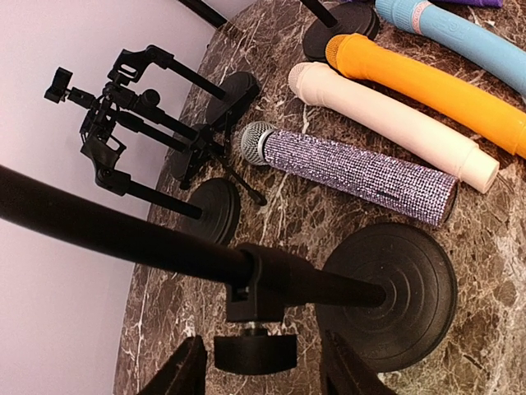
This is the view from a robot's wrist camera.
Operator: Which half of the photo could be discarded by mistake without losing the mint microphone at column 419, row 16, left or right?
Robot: left
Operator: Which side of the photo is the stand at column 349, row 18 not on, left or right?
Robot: left
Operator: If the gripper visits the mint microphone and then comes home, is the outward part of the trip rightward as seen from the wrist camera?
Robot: yes
